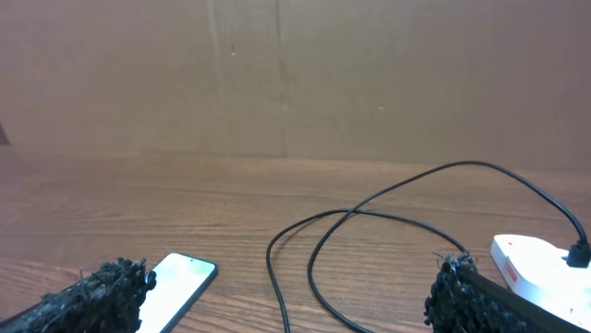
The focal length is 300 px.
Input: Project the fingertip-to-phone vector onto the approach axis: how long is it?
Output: approx. 191 mm
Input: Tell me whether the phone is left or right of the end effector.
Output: left
